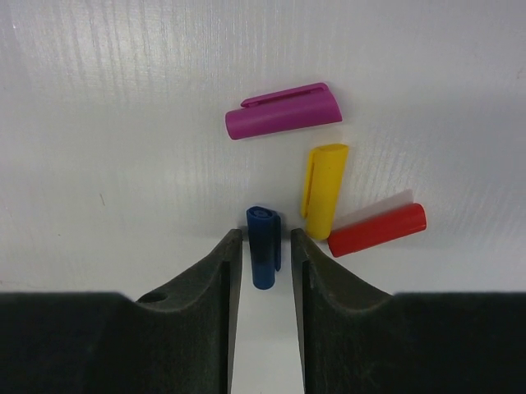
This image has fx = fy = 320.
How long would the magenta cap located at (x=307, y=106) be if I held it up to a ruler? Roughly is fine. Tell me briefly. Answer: My estimate is 4 centimetres.
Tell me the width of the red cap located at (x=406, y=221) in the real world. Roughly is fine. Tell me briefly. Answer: 1 centimetre wide.
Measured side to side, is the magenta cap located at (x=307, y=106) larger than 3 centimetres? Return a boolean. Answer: False
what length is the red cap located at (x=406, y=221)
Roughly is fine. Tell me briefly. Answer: I make the red cap located at (x=406, y=221) about 4 centimetres.
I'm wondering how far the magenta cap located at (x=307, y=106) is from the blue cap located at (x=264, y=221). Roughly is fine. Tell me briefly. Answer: About 5 centimetres.
